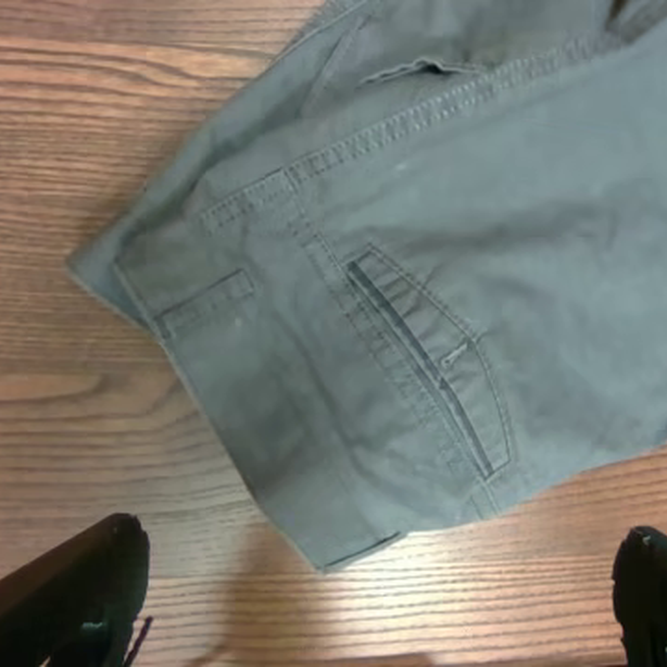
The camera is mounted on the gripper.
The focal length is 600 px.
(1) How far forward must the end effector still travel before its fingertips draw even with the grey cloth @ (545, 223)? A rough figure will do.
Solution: Around 24 cm forward.
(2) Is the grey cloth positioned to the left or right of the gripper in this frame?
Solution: It's right for the grey cloth.
